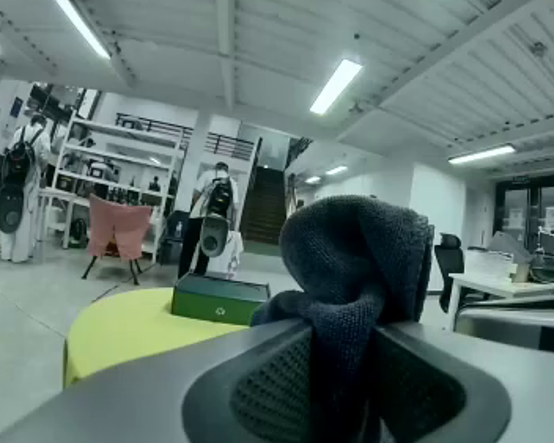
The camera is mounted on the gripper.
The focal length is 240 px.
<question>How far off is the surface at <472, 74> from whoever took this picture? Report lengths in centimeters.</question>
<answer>Looking through the camera, the surface at <472, 74> is about 180.6 centimeters away.</answer>
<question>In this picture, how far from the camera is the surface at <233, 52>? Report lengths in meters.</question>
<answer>From where the picture was taken, the surface at <233, 52> is about 2.672 meters away.</answer>
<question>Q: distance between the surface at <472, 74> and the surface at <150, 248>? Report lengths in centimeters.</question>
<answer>Straight-line distance, the surface at <472, 74> to the surface at <150, 248>: 502.4 centimeters.</answer>
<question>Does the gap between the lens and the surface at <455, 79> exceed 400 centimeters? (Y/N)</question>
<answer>N</answer>
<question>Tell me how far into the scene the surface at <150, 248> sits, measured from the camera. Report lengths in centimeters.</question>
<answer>The estimated depth of the surface at <150, 248> from the camera is 374.2 centimeters.</answer>
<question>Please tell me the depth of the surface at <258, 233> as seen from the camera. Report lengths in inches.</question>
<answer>The surface at <258, 233> lies at roughly 278.9 inches from the camera.</answer>
